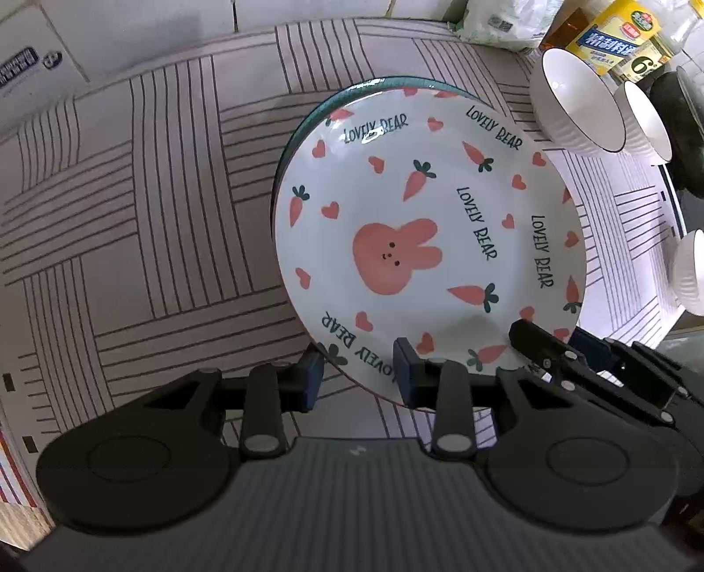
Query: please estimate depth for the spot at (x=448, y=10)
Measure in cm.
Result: 22.6
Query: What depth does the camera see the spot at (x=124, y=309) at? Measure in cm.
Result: 19.1
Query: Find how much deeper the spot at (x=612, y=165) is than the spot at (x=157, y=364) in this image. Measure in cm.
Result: 12.6
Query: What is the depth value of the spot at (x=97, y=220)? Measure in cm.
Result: 19.1
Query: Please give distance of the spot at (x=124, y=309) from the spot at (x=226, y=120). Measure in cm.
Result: 16.0
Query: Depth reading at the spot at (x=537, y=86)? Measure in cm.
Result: 23.9
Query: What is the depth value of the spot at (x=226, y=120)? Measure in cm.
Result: 22.0
